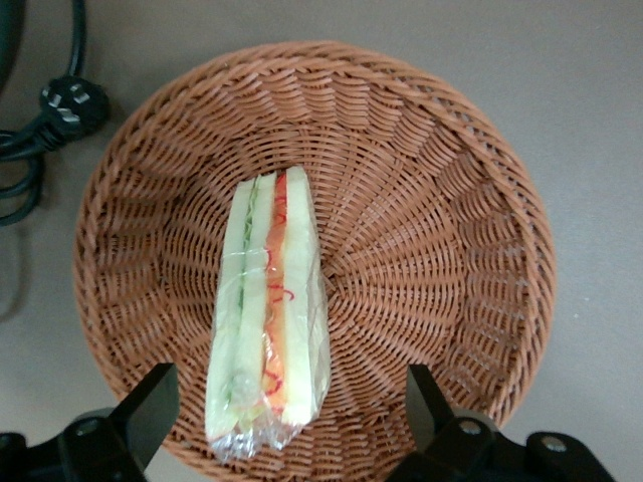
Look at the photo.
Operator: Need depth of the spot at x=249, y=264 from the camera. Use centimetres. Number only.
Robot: 20.8
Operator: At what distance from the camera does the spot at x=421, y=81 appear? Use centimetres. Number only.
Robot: 20.3
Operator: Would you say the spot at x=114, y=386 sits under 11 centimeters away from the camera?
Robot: no
